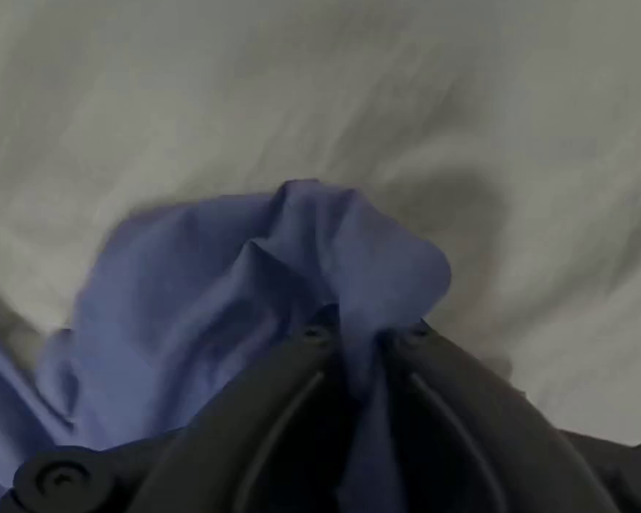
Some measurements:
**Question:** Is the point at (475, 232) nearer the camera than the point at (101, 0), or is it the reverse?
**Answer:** The point at (475, 232)

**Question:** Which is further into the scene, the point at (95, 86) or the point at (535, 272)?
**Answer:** The point at (95, 86)

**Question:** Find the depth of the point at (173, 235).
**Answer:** Around 137 mm

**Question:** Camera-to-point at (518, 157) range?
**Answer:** Around 133 mm

